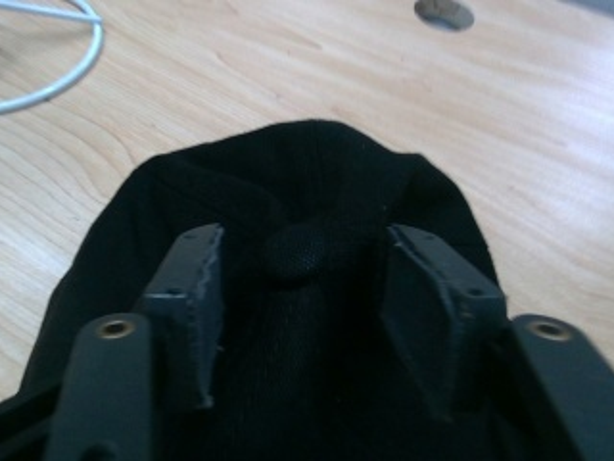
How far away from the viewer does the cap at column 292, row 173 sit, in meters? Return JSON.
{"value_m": 0.176}

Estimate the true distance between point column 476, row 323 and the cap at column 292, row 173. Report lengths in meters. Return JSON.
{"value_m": 0.116}

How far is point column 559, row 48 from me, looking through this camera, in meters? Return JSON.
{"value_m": 0.341}

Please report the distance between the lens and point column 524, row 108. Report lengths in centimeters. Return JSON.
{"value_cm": 29.5}

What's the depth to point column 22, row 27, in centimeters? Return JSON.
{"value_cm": 27.0}

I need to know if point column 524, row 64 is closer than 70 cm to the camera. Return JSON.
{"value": true}

